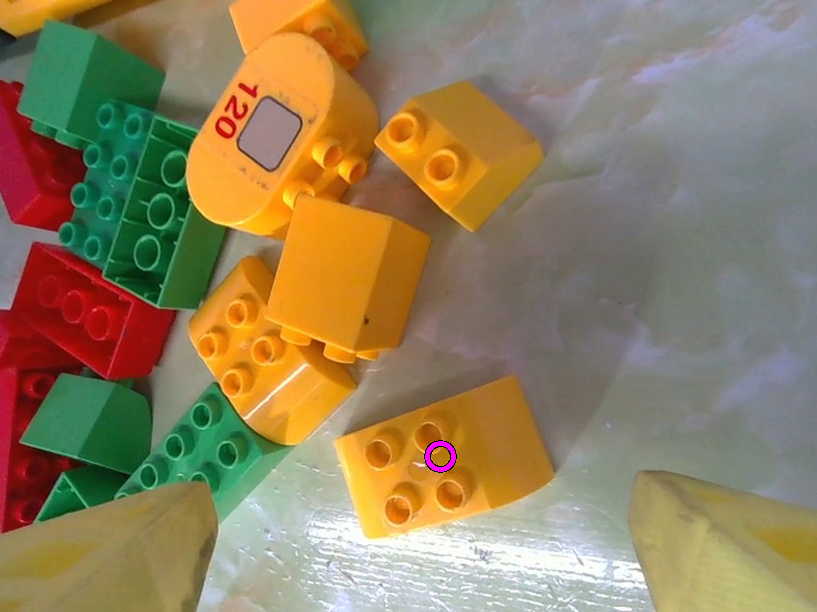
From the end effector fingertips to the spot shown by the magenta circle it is 1.8 inches.
